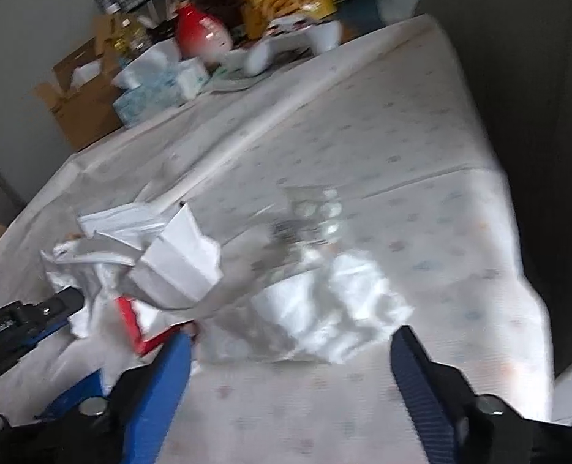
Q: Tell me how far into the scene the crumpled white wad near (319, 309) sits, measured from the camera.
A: 175 millimeters
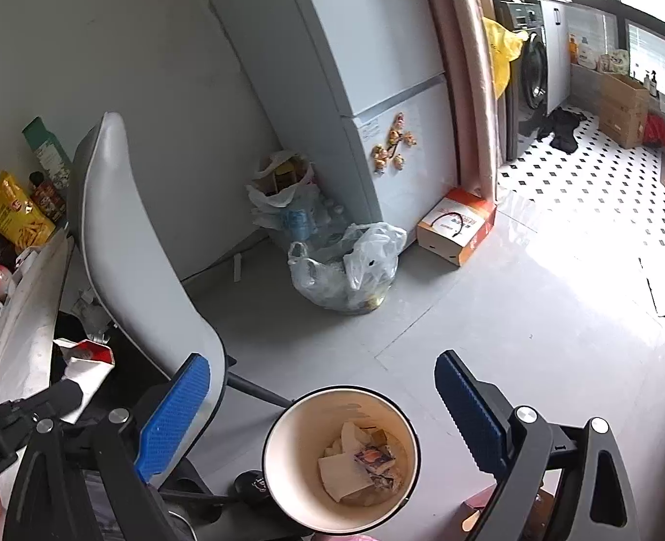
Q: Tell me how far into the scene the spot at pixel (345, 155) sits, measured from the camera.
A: 829 millimeters
